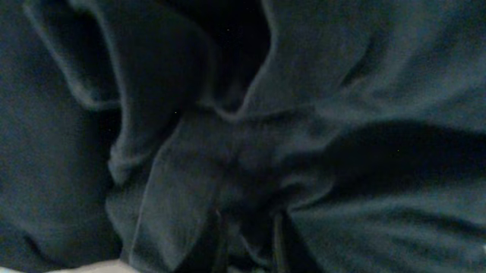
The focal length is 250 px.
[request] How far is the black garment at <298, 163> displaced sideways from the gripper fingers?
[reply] 27 mm right
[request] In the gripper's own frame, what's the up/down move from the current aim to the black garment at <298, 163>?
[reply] 10 mm up
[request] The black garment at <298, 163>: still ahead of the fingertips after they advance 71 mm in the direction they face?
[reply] no
